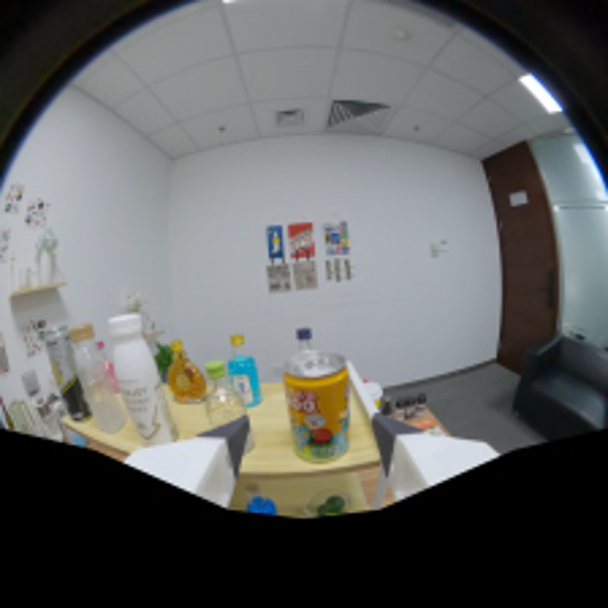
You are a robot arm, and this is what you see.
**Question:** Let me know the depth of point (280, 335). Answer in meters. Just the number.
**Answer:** 2.054

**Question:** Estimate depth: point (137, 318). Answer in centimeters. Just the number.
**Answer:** 19.3

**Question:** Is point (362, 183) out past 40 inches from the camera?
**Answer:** yes

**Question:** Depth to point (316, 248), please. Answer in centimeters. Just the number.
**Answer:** 196.7

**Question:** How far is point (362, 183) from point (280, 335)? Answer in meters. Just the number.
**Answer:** 1.560

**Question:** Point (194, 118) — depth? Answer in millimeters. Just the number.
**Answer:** 1253

